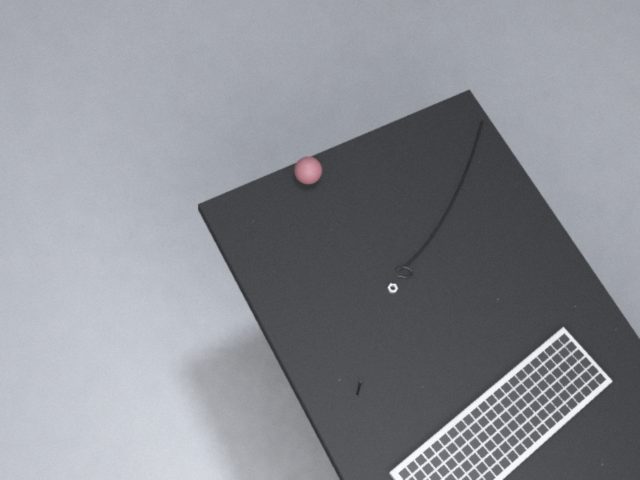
Let me know the depth of the ball at <308, 170>. Report lengths in m. A rough figure will do.
Its depth is about 1.6 metres.
The keyboard at <510, 416> vs point <324, 129>, which is nearer the lens?
That would be the keyboard at <510, 416>.
Between point <566, 349> and point <209, 58>, which is nearer the lens?
Point <566, 349> is nearer the lens.
Find the distance between point <44, 37> and the camera. Report lengths in m. A rough figure will do.
It's roughly 2.7 metres from the lens.
how far away is point <467, 467> from the camera in this shot
Report lengths in m. A rough figure will do.
It's roughly 1.5 metres from the lens.
